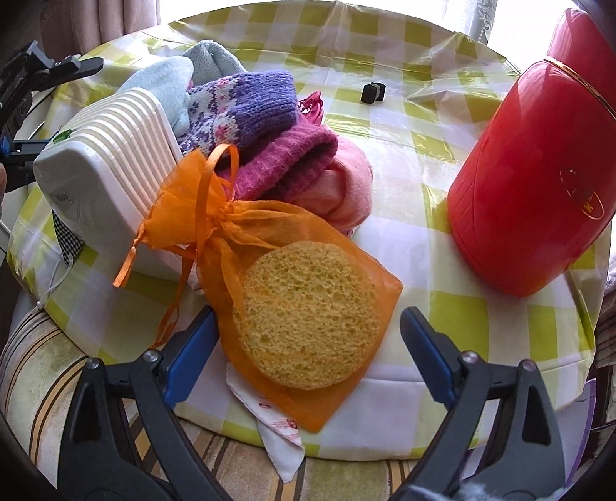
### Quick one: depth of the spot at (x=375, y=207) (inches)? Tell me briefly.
Relative to the camera, the spot at (x=375, y=207) sits at a depth of 7.5 in.

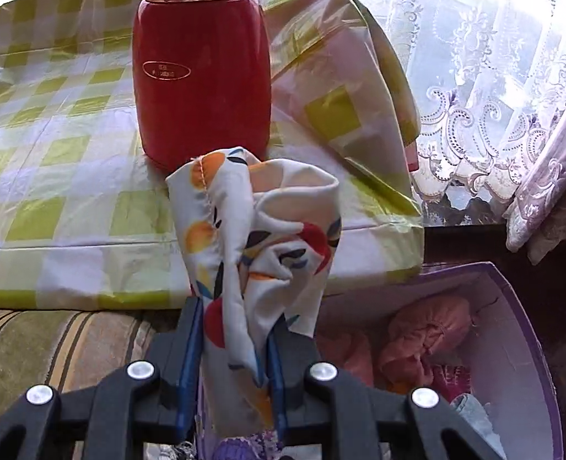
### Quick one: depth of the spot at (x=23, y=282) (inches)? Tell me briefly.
Relative to the camera, the spot at (x=23, y=282) sits at a depth of 8.5 in.

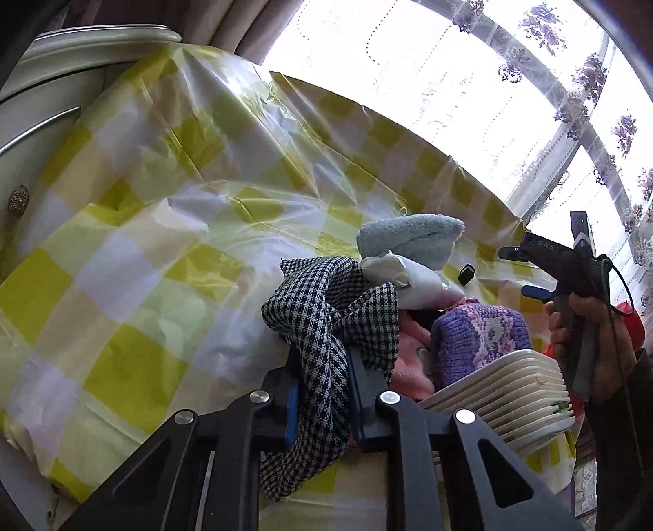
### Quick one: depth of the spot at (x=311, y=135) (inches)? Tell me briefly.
Relative to the camera, the spot at (x=311, y=135) sits at a depth of 15.2 in.

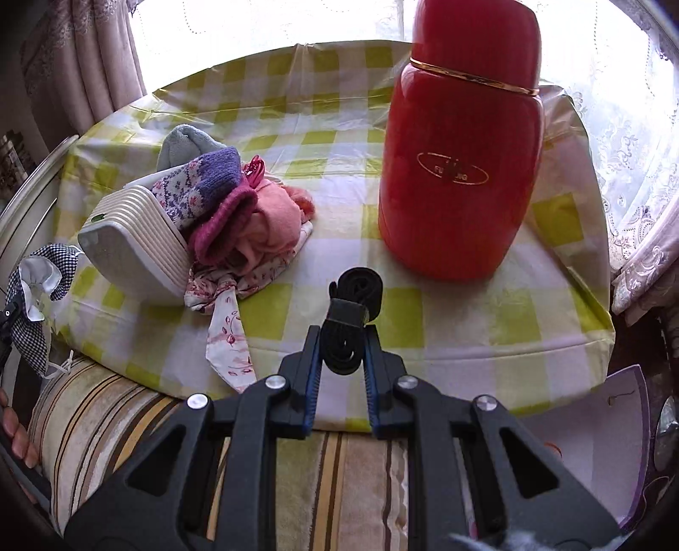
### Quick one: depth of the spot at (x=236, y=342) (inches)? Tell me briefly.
Relative to the camera, the spot at (x=236, y=342) sits at a depth of 7.1 in.

